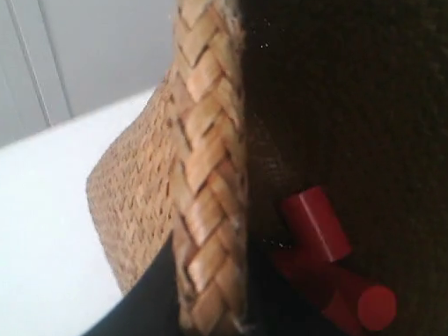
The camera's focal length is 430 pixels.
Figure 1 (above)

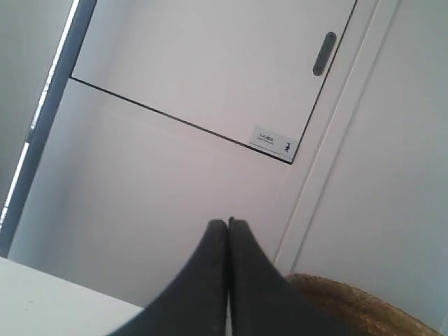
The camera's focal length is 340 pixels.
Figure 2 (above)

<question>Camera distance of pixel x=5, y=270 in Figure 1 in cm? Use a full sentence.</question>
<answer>Seen from the camera, pixel x=5, y=270 in Figure 1 lies at a depth of 50.9 centimetres.</answer>
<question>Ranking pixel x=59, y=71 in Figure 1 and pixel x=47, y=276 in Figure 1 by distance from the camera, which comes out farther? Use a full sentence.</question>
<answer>Of pixel x=59, y=71 in Figure 1 and pixel x=47, y=276 in Figure 1, the more remote from the camera is pixel x=59, y=71 in Figure 1.</answer>
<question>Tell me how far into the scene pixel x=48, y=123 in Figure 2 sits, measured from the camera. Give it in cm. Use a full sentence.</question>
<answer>Along the camera's viewing axis, pixel x=48, y=123 in Figure 2 is 116.2 centimetres out.</answer>
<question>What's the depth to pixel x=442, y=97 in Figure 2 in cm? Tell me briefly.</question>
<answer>Pixel x=442, y=97 in Figure 2 is at a depth of 114.0 centimetres.</answer>
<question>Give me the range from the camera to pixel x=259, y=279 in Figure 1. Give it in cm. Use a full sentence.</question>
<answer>Seen from the camera, pixel x=259, y=279 in Figure 1 lies at a depth of 8.7 centimetres.</answer>
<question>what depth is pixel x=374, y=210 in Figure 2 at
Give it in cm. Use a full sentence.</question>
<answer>The range from the camera to pixel x=374, y=210 in Figure 2 is 114.3 centimetres.</answer>
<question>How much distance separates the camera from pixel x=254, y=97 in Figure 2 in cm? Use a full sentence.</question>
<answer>Pixel x=254, y=97 in Figure 2 lies at roughly 114.9 centimetres from the camera.</answer>
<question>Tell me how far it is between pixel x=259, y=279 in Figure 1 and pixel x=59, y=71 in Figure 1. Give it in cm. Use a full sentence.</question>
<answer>The direct distance between pixel x=259, y=279 in Figure 1 and pixel x=59, y=71 in Figure 1 works out to 64.8 centimetres.</answer>
